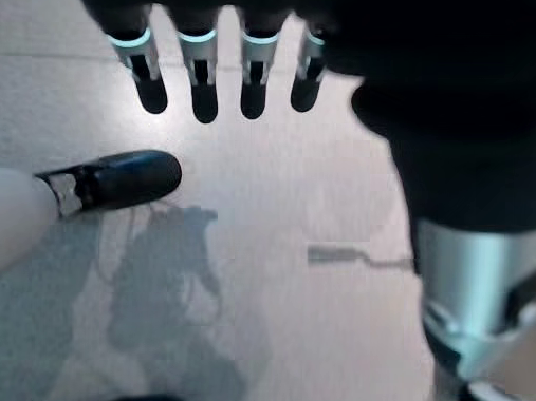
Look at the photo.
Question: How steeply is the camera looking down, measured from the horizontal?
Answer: ~73°.

